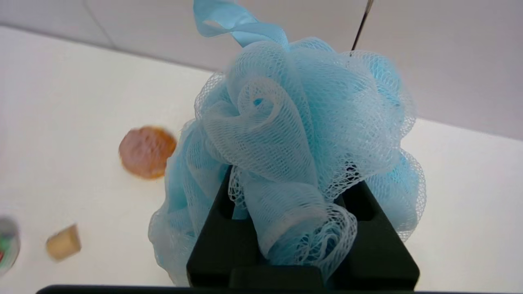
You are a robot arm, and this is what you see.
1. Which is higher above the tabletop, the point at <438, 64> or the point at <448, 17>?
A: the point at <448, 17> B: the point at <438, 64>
A
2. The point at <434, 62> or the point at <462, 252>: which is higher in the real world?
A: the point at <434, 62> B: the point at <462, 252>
A
